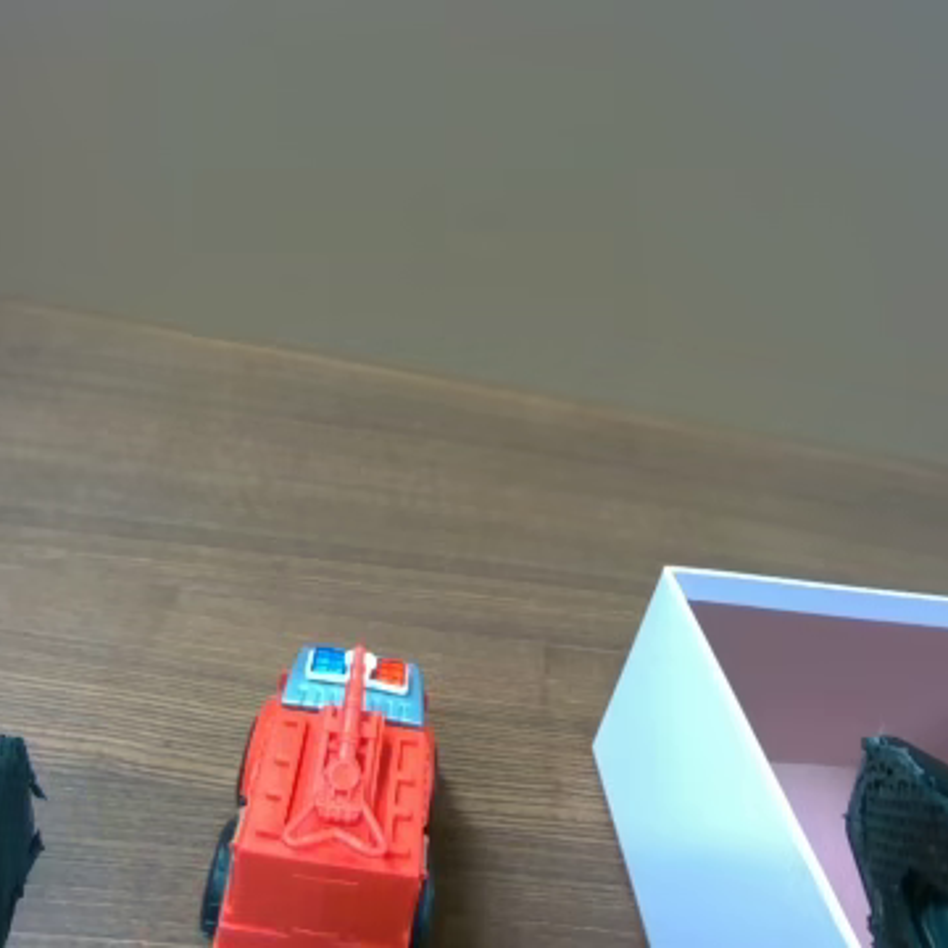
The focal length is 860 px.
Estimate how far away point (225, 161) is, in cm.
54.8
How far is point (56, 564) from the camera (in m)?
0.372
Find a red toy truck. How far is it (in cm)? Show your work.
Position in the image: (319, 880)
Endpoints: (238, 796), (430, 796)
Span in pixels = 430 − 238 = 192 px
Actual span ≈ 4.8 cm
Distance = focal length × actual span / span in pixels = 860 × 4.8 / 192 = 21.5 cm
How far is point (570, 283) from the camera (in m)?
0.590
